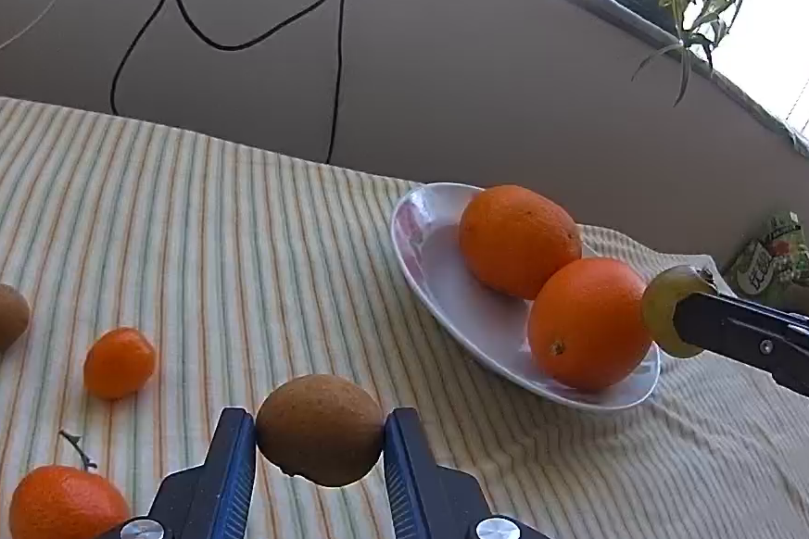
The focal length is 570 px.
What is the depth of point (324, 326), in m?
0.27
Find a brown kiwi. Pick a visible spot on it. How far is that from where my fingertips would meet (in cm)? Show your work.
Where the fingertips would meet: at (318, 428), depth ≈ 13.1 cm
Brown kiwi: at (320, 430), depth ≈ 11.1 cm
Forward = object depth - fingertip depth = 11.1 - 13.1 = -2.0 cm
Right of the fingertips ≈ 0.0 cm
Down from the fingertips ≈ -0.5 cm
Straight-line distance = √(forward² + right² + down²) = √((-2.0)² + 0.0² + (-0.5)²) = 2.1 cm
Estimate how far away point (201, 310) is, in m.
0.24
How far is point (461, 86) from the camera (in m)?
0.56
